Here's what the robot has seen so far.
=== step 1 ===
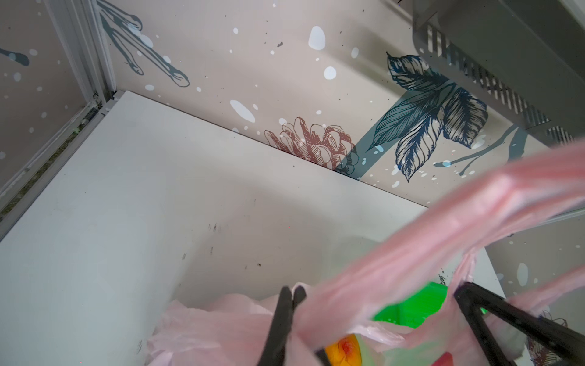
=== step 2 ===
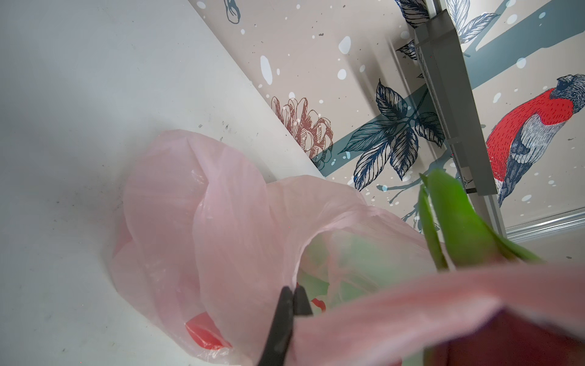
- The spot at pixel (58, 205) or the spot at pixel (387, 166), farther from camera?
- The spot at pixel (387, 166)
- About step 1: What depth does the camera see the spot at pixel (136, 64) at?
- Approx. 38.9 cm
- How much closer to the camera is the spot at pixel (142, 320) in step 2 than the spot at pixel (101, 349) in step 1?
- 6.1 cm
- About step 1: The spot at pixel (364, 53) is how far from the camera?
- Approx. 35.7 cm
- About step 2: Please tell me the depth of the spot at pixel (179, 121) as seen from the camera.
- Approx. 30.5 cm
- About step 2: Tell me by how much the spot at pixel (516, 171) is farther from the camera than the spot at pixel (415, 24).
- Approx. 17.7 cm
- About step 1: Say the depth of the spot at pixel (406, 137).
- Approx. 49.3 cm
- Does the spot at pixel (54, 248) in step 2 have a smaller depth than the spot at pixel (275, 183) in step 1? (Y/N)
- Y
